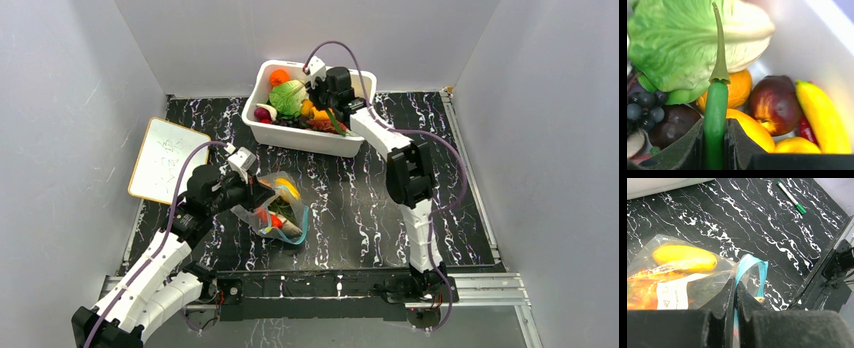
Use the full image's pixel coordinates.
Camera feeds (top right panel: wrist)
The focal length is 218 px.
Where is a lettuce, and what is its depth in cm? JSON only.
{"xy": [681, 40], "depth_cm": 22.7}
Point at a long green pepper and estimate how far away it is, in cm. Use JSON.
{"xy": [717, 100], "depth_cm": 12.6}
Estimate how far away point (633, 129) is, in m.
0.25
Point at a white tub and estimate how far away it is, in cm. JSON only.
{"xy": [841, 40], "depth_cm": 21.8}
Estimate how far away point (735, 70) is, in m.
0.27
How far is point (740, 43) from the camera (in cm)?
25.3
